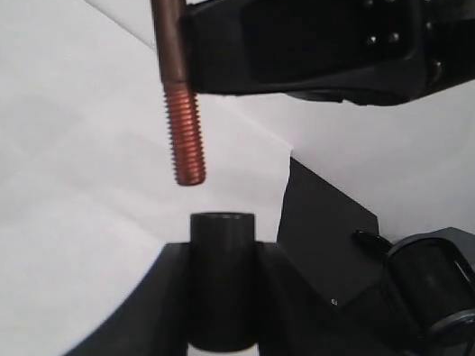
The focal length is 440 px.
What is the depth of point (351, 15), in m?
0.136
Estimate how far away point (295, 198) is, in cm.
66.7
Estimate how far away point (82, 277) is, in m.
0.392
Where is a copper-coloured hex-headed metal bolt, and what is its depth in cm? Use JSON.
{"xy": [179, 94], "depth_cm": 13.9}
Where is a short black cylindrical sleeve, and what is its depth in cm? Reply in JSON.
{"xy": [221, 266], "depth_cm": 10.8}
